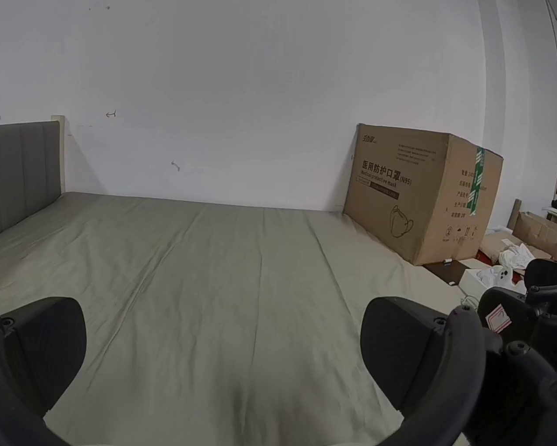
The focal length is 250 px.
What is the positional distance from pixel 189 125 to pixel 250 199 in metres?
0.467

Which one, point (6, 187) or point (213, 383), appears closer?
point (213, 383)

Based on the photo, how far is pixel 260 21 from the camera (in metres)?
0.903

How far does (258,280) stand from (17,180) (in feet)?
2.925

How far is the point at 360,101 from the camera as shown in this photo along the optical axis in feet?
3.949

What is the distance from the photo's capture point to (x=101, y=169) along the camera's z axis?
953 millimetres

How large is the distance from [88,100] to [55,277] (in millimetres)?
877

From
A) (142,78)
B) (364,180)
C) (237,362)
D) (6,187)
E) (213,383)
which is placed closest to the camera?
(213,383)

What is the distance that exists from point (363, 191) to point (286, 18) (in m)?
0.938

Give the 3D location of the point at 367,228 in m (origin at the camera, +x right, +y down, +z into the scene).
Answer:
(0.439, 0.035, 1.194)

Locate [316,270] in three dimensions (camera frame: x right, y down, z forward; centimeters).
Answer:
(11.6, 14.4, 75.1)

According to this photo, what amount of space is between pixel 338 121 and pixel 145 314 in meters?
1.204

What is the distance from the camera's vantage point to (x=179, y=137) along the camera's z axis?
3.334ft

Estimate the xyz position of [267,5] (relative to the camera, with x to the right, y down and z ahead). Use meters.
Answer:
(0.010, -1.016, 0.877)

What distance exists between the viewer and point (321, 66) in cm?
107.3

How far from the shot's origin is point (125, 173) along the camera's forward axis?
100.1 centimetres

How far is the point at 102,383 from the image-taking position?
26.9 cm

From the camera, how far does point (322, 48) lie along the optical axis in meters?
1.035

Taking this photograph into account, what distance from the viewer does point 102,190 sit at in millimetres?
994

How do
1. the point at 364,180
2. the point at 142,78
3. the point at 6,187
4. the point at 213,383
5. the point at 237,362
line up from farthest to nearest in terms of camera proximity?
the point at 364,180
the point at 142,78
the point at 6,187
the point at 237,362
the point at 213,383

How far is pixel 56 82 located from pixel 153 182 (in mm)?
728

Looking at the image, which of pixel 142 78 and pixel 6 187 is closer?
pixel 6 187

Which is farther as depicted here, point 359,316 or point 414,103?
point 414,103
